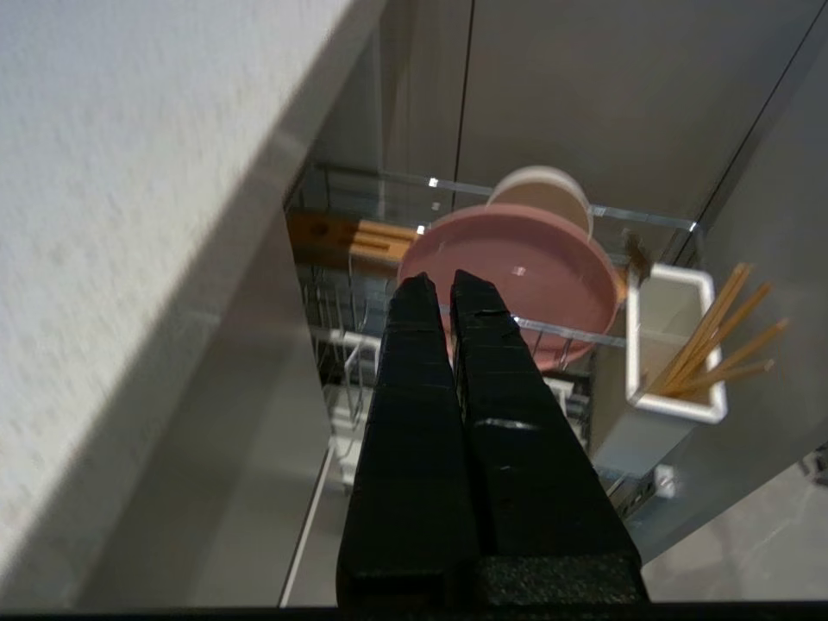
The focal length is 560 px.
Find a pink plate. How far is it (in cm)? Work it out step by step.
Location: (514, 244)
Edge pixels: (414, 242), (613, 279)
Apparent size = sqrt((613 - 414)**2 + (279 - 242)**2) = 202 px
Real size ~ 17.3 cm
Depth = focal length * real size / apparent size = 560 * 17.3 / 202 = 48.0 cm
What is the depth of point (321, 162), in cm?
67.2
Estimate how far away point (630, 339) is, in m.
0.50
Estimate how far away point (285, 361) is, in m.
0.39
